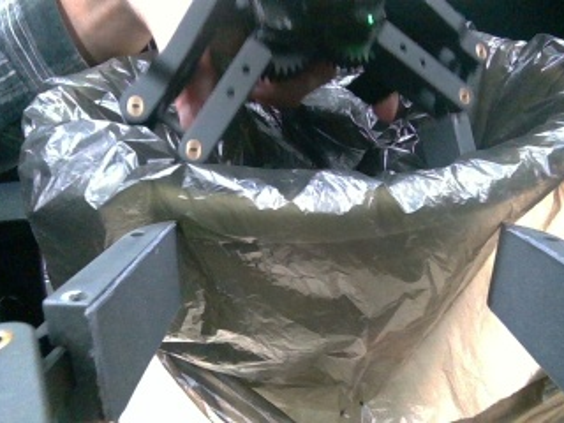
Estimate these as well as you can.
depth from camera for the spot at (200, 64)
I need it in cm. Reply in plain English. The z-distance from the camera to the spot at (200, 64) is 14.7cm.
From the camera, how far is the spot at (415, 76) (cm)? Reply in plain English. In camera coordinates, the spot at (415, 76) has a depth of 15.4cm.
How far is the spot at (383, 50) away from the spot at (406, 43) (cm)? Reply in plain English. In the real scene, the spot at (383, 50) and the spot at (406, 43) are separated by 1.0cm, point to point.
Tell me how far into the scene the spot at (39, 312) sits, measured from the camera. I need it in cm. Reply in plain English. The distance from the camera to the spot at (39, 312) comes out to 53.0cm.
How far away does the spot at (207, 23) sit from the point where this was shot (cm)? Reply in plain English. The spot at (207, 23) lies at roughly 13.7cm from the camera.
